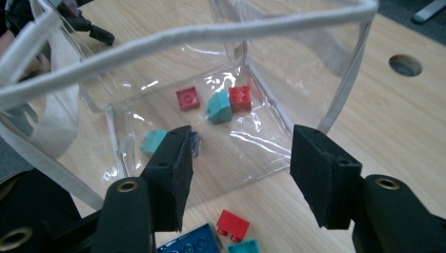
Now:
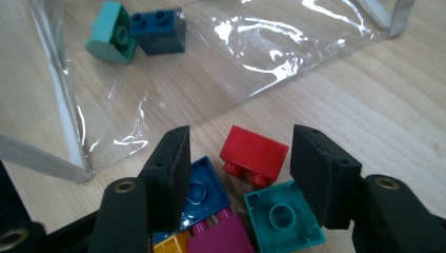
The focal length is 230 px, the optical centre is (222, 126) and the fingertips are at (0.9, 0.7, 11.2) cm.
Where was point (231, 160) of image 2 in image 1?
[221, 227]
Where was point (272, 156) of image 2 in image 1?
[242, 226]
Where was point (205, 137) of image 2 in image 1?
[207, 210]
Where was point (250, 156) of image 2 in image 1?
[231, 225]
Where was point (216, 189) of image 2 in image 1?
[212, 242]
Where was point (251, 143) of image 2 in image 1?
[232, 219]
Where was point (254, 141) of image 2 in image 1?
[233, 218]
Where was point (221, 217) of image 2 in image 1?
out of view
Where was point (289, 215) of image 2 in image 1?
out of view
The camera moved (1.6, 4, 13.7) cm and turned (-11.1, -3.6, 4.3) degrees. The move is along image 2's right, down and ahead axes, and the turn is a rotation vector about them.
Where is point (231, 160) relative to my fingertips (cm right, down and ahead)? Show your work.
In image 1: (221, 227)
Lens distortion: small, but the parallax is too slight for a reliable depth
Depth by eye ~ 11.9 cm
Right of the camera = (x - centre x) * depth / focal length = (231 - 222) * 11.9 / 230 = 0.5 cm
Down from the camera = (y - centre y) * depth / focal length = (160 - 126) * 11.9 / 230 = 1.8 cm
From the fingertips = (right, down, depth) - fingertips = (0.5, 1.8, 11.9) - (0.9, 0.7, 11.2) = (-0.4, 1.1, 0.7) cm
Between the fingers? maybe
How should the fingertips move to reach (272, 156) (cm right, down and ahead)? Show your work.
In image 1: (242, 226)
Lens distortion: small, but the parallax is too slight for a reliable depth
Depth by eye ~ 11.7 cm
Right of the camera = (x - centre x) * depth / focal length = (272 - 222) * 11.7 / 230 = 2.5 cm
Down from the camera = (y - centre y) * depth / focal length = (156 - 126) * 11.7 / 230 = 1.5 cm
From the fingertips = (right, down, depth) - fingertips = (2.5, 1.5, 11.7) - (0.9, 0.7, 11.2) = (1.6, 0.8, 0.5) cm
Between the fingers? yes
